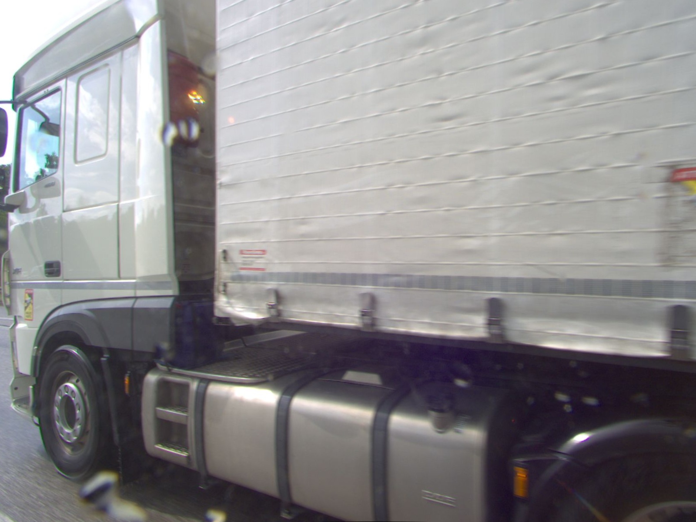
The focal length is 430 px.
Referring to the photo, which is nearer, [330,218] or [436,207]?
[436,207]

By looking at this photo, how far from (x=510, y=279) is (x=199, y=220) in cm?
182

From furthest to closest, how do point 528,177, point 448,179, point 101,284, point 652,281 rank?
point 101,284 → point 448,179 → point 528,177 → point 652,281

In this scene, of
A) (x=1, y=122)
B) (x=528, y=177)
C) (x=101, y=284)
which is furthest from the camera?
(x=1, y=122)

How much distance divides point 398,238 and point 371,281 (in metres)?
0.40

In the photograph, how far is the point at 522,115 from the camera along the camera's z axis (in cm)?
142

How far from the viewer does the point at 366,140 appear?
1824 millimetres

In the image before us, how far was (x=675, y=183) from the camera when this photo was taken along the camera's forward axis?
1.16 metres

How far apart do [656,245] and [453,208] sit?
62 centimetres

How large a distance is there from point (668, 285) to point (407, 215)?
881mm

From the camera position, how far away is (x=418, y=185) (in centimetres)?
156

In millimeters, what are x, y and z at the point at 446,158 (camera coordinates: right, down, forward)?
(361, -361, 1552)

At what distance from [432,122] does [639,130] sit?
0.65 m

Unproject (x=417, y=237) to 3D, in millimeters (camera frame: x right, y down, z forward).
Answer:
(262, -85, 1605)

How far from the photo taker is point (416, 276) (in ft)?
5.67

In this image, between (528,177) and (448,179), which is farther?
(448,179)

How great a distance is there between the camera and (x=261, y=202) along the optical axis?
2.18m

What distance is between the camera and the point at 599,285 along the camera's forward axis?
1.39 m

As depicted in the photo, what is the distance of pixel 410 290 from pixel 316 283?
450mm

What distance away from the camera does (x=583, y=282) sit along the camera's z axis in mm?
1434

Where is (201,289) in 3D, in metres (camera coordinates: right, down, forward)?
(-0.82, 0.16, 2.45)

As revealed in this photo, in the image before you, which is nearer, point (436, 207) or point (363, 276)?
point (436, 207)

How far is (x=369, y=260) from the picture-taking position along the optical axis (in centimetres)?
170
